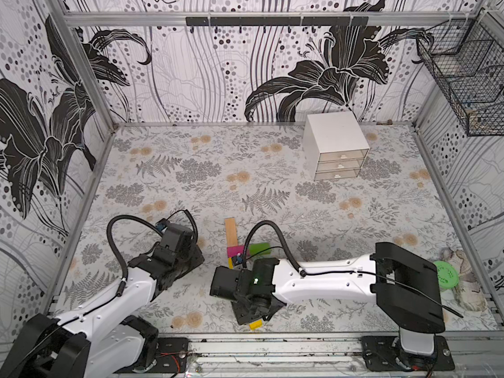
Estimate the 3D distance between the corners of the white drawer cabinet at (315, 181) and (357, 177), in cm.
14.9
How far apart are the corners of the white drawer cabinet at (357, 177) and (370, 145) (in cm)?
14.3
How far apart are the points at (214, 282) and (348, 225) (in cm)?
50.2
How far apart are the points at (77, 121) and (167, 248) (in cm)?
61.8
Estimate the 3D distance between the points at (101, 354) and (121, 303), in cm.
9.6
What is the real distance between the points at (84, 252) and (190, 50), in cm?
68.6
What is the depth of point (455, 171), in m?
1.078
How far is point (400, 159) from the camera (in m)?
1.132
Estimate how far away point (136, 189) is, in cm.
105.9
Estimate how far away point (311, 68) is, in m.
1.096
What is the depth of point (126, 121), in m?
1.267
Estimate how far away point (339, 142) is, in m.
0.986
